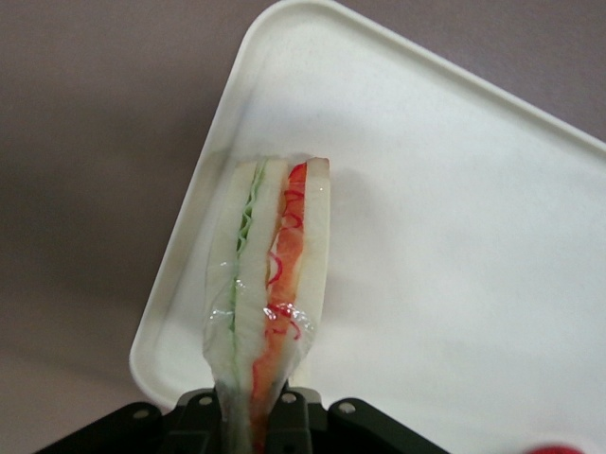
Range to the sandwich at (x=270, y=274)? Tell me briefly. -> The distance from the camera to the sandwich at (x=270, y=274) is 14.7 centimetres.
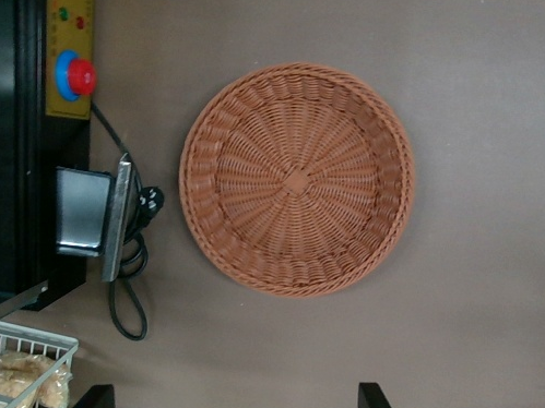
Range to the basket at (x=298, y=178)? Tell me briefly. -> The distance from the camera to the basket at (x=298, y=178) is 56.0 centimetres.
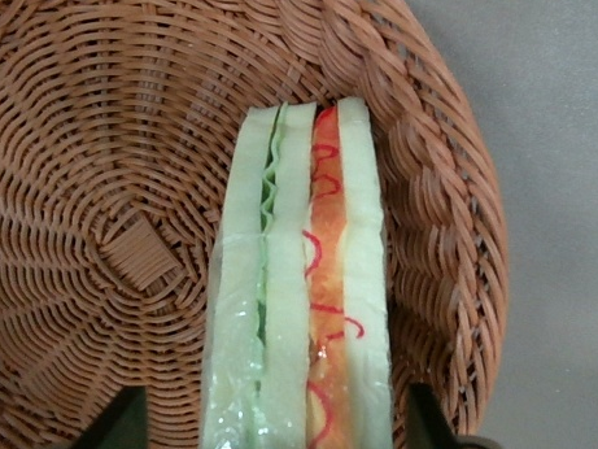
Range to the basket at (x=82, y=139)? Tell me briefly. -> The distance from the camera to the basket at (x=82, y=139) is 22.0 centimetres.
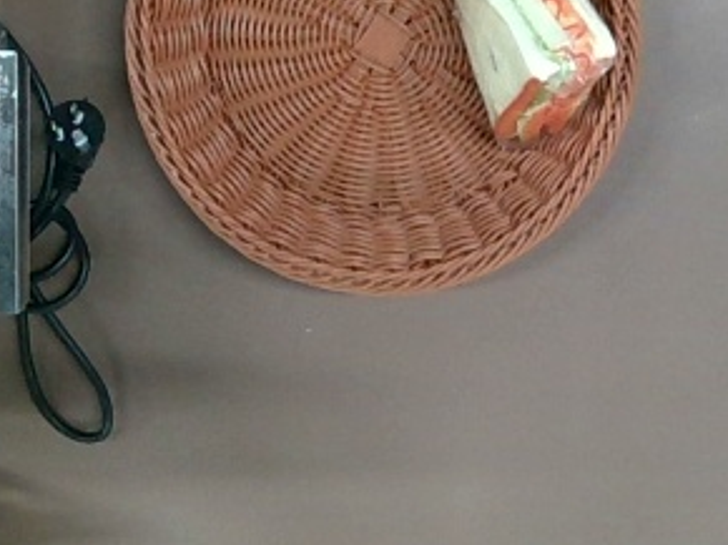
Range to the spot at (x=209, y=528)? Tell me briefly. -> The distance from the camera to the spot at (x=209, y=528) is 69.1 centimetres.
